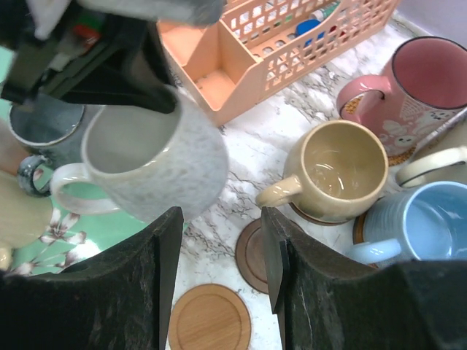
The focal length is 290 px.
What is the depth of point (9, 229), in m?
0.293
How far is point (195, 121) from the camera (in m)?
0.187
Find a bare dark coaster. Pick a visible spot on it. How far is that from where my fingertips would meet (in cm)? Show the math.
Where the fingertips would meet: pixel (221, 211), depth: about 14.9 cm
Bare dark coaster: pixel (249, 251), depth: about 33.3 cm
Ahead = object depth - fingertip depth = 33.3 - 14.9 = 18.4 cm
Right of the fingertips: about 2.3 cm
Down from the fingertips: about 6.9 cm
Total distance = sqrt(ahead^2 + right^2 + down^2) = sqrt(18.4^2 + 2.3^2 + 6.9^2) = 19.8 cm
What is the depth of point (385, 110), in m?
0.297
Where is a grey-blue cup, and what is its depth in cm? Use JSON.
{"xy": [49, 130], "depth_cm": 34.3}
